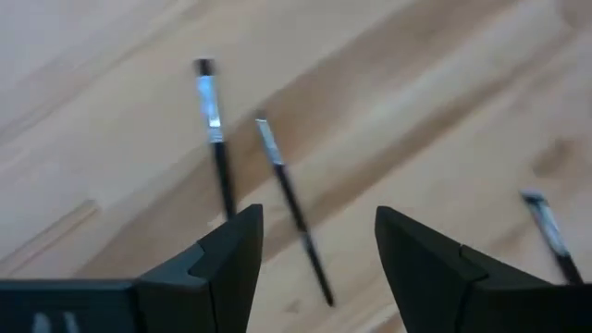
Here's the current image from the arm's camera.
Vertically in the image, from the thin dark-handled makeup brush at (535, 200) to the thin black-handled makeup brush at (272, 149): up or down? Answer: Up
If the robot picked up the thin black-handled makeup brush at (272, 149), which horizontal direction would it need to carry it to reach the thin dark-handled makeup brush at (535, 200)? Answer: Right
